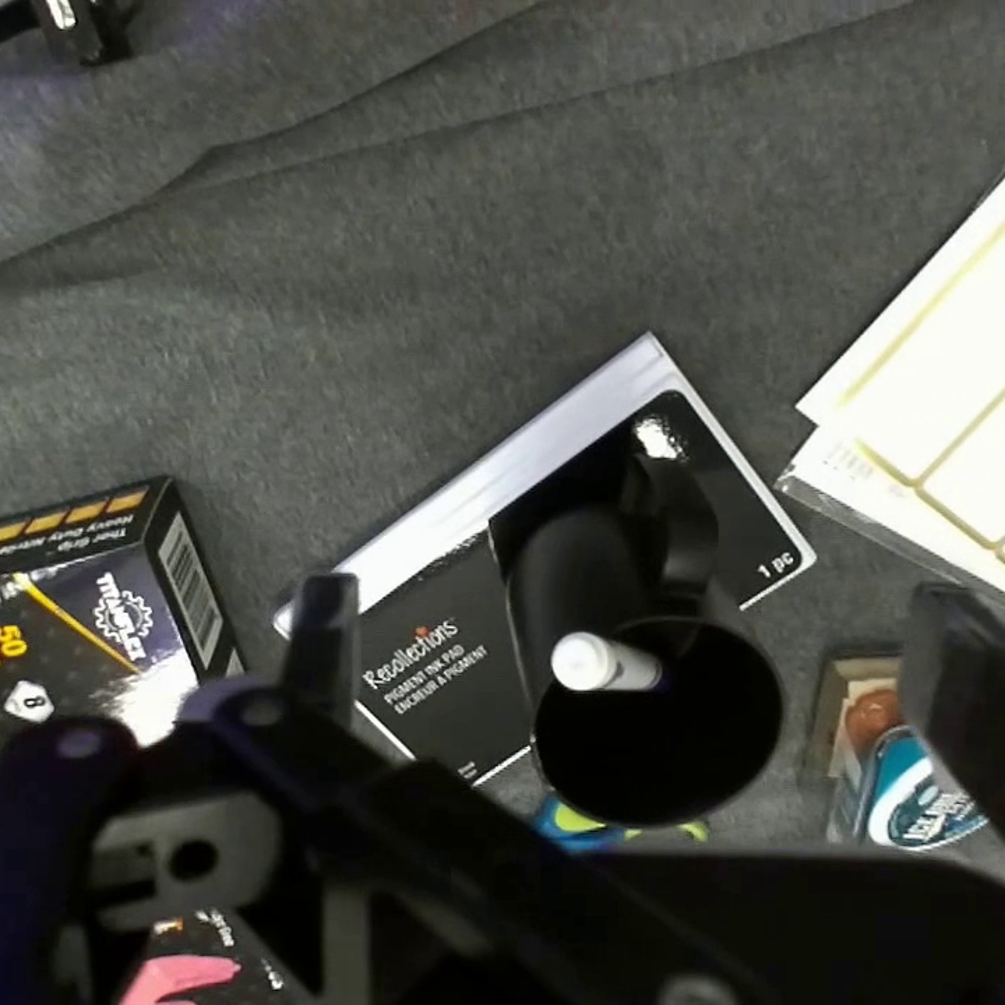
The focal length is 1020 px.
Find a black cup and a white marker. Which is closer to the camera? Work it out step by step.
Black cup: at (658, 751), depth ≈ 37.3 cm
White marker: at (596, 665), depth ≈ 29.0 cm
Comparison: 29.0 < 37.3
Closer: white marker
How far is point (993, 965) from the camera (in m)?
0.073
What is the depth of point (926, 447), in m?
0.428
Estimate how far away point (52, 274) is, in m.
0.394
